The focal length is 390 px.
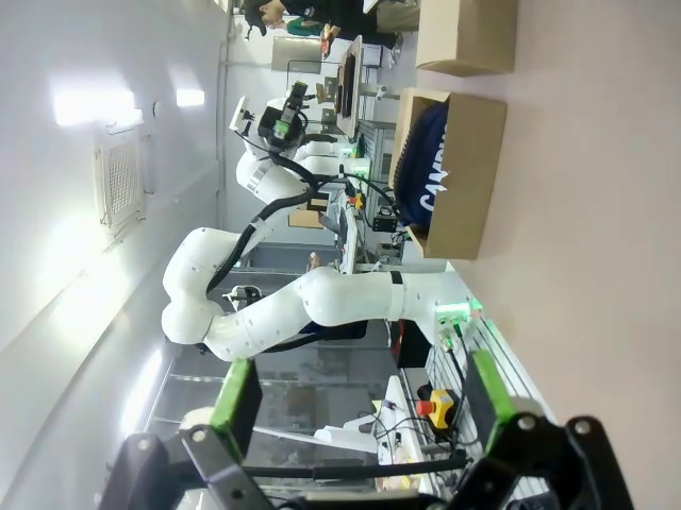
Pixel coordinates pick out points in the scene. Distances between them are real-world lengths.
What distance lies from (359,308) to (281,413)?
3235mm

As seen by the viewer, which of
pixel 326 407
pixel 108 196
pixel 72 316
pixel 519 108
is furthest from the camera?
pixel 326 407

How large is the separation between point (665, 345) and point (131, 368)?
11.493 ft

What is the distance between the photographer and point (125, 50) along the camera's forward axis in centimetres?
230.4

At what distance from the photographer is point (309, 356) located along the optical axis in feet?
14.257

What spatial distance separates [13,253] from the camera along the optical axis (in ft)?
4.720

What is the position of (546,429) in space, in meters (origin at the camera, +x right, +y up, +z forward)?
(0.056, -0.045, 0.086)

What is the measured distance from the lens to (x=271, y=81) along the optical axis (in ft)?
17.226

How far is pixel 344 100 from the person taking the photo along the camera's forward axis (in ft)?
7.060

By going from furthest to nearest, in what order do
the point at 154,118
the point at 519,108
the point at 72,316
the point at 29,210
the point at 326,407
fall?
the point at 326,407 → the point at 154,118 → the point at 72,316 → the point at 29,210 → the point at 519,108

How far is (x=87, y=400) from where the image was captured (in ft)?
7.172

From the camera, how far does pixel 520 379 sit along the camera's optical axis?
24.63 inches

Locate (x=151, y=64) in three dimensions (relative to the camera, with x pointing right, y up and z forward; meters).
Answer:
(-1.681, 1.776, 2.806)

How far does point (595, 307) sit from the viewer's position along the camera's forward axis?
29.6cm

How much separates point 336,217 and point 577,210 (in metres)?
2.818

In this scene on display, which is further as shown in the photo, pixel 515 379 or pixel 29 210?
pixel 29 210

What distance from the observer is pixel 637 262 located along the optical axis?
244 mm

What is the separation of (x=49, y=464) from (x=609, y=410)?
8.722 feet

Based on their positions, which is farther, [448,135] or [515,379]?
[515,379]

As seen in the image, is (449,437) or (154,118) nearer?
(449,437)

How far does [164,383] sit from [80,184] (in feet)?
7.546

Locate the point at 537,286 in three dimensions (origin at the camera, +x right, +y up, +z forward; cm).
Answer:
(22.5, -2.7, 39.5)

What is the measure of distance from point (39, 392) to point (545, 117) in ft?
8.137
